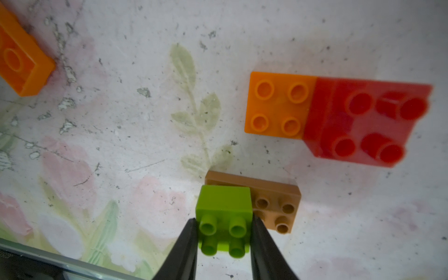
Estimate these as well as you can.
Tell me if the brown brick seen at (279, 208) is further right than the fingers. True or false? True.
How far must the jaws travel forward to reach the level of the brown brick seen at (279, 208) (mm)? 10 millimetres.
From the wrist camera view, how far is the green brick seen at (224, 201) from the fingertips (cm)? 1.6 centimetres.
